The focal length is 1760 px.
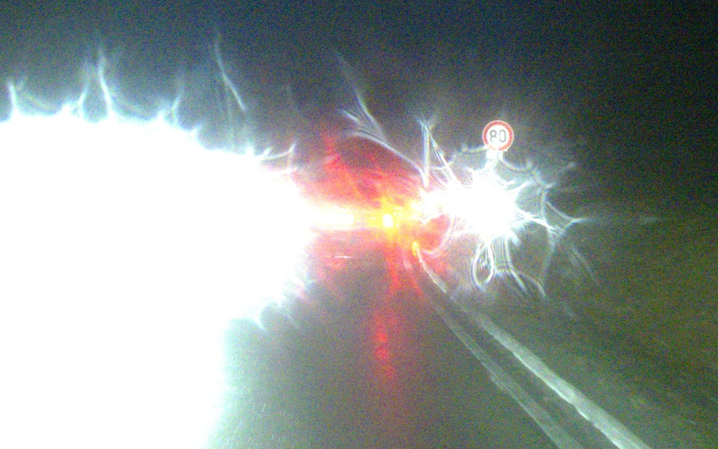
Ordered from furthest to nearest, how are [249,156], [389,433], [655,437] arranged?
[249,156] > [389,433] > [655,437]

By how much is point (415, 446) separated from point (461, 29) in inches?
928

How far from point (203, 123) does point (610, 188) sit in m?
45.7

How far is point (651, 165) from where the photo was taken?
107 ft

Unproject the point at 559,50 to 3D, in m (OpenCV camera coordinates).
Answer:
(3.76, -3.24, 32.98)

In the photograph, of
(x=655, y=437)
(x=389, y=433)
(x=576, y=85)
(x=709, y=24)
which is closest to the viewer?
(x=655, y=437)

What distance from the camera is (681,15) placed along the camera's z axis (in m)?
32.3

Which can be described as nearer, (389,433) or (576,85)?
(389,433)

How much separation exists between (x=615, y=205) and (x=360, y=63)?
549 cm

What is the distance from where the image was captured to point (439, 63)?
33201 millimetres

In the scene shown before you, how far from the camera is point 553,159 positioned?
109ft

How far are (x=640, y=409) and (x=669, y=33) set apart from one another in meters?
22.8

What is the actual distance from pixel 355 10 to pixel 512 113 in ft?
11.6

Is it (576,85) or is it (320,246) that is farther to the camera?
(576,85)

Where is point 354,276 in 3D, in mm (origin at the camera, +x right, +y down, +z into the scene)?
(-59, 709, 24464)

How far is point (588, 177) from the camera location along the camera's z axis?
33.1m

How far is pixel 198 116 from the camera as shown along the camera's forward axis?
77250 millimetres

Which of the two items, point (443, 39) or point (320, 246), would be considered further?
point (443, 39)

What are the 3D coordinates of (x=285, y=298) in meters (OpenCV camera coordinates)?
(-1.02, 1.02, 24.46)

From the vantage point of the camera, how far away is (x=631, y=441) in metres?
10.1

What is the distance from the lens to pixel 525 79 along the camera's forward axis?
1303 inches

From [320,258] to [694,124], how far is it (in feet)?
29.0

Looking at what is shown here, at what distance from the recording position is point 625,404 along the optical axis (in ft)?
37.0
